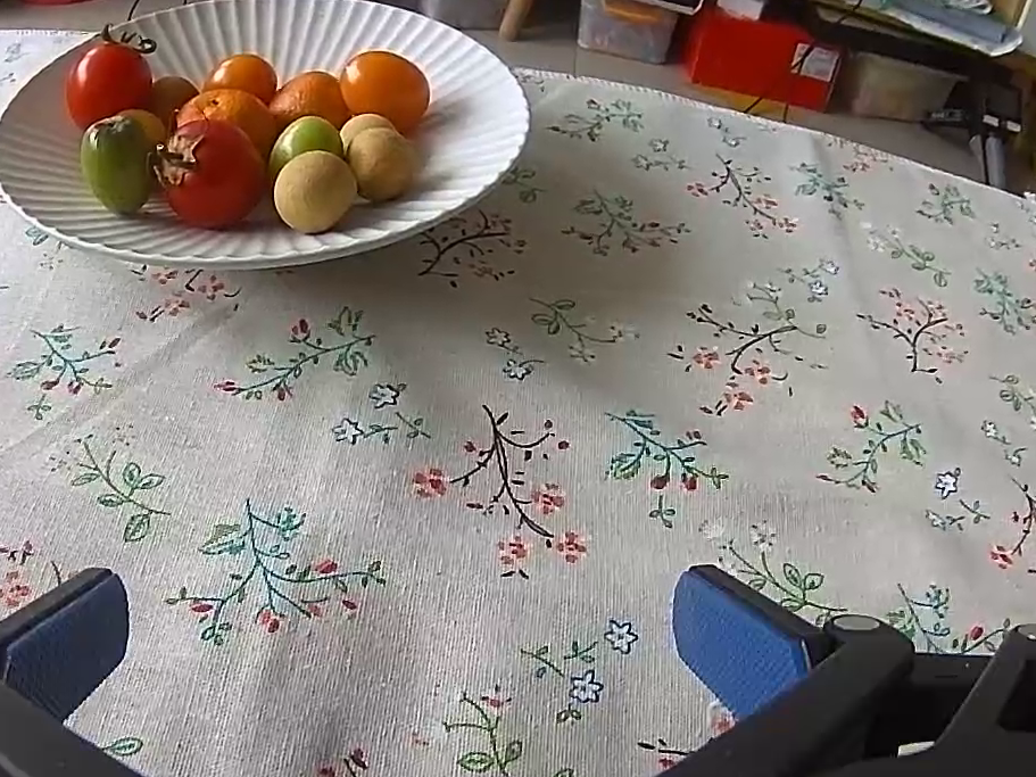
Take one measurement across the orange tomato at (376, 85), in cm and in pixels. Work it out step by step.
Actual size ~ 3.7 cm
Endpoints: (342, 73), (429, 104)
Size in pixels = sqrt((429 - 342)**2 + (104 - 73)**2) = 92 px
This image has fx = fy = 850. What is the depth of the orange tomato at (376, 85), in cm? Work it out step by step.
Distance = focal length * actual size / size in pixels = 850 * 3.7 / 92 = 34.2 cm
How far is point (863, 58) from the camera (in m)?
1.09
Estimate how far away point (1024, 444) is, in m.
0.27
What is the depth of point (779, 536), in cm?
24.0
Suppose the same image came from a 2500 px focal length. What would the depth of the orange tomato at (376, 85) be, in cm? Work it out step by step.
Distance = focal length * actual size / size in pixels = 2500 * 3.7 / 92 = 100.5 cm
